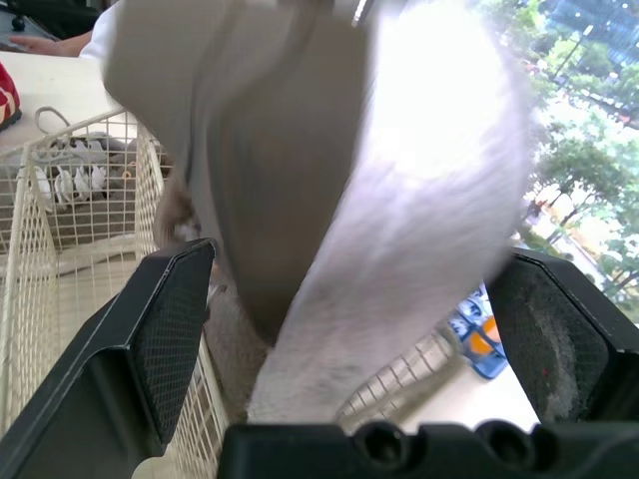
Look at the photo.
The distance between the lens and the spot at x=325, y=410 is 94 millimetres.
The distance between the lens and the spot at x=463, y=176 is 70 millimetres.
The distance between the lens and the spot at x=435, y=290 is 80 millimetres.
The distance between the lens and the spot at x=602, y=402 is 62 millimetres.
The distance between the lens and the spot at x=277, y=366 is 88 millimetres.
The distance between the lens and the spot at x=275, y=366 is 88 millimetres.
